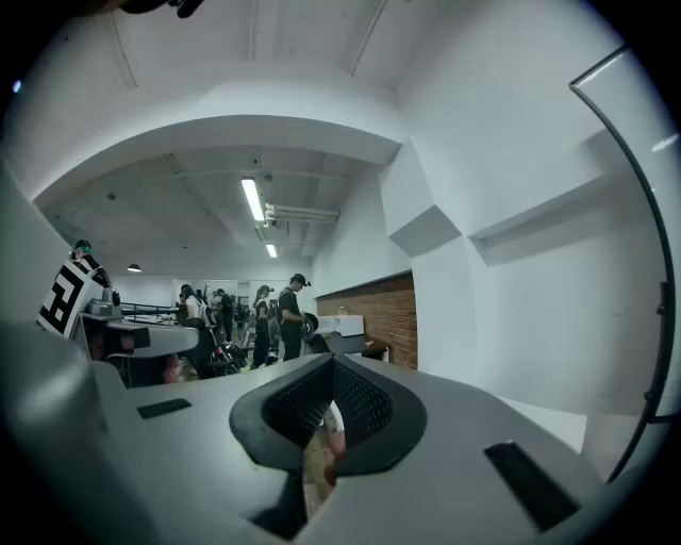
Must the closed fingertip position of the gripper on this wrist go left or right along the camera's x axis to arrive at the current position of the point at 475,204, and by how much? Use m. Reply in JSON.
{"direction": "right", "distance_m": 0.632}

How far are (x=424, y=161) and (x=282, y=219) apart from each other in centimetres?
251.2

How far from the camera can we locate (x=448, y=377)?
658 mm

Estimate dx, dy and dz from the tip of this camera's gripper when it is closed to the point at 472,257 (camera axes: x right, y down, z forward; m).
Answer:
(0.633, -0.125, 0.523)

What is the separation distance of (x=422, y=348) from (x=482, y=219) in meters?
0.777

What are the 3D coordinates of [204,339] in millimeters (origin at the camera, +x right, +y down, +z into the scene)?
(-1336, 658, 1237)

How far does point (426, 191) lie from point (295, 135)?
0.772m

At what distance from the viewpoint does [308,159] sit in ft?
6.189

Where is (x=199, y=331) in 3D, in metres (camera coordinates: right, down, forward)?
(-1.450, 0.611, 1.283)

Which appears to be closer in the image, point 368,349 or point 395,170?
point 395,170

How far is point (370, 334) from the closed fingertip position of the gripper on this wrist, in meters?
1.957

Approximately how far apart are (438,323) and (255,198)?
2661 mm

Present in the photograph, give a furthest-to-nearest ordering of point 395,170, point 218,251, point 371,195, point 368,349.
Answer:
point 218,251, point 371,195, point 368,349, point 395,170

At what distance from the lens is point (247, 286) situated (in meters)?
4.810

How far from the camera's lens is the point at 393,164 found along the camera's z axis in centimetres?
90.7

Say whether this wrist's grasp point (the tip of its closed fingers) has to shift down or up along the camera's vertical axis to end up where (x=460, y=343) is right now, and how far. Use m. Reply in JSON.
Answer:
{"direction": "down", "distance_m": 0.289}

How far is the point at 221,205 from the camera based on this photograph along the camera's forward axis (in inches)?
105.99

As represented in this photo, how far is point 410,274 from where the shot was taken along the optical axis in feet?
4.186

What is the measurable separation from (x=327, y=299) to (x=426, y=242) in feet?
11.272

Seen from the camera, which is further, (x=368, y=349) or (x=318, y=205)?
(x=318, y=205)

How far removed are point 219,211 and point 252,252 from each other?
7.420ft

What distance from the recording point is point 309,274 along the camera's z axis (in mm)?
5472

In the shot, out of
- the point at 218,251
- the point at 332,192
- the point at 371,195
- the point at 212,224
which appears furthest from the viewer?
the point at 218,251

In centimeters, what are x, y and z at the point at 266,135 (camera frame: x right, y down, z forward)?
(-41.6, -77.2, 69.5)

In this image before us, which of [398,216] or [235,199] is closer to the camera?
[398,216]

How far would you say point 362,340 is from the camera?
68.67 inches

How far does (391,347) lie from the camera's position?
4.848ft
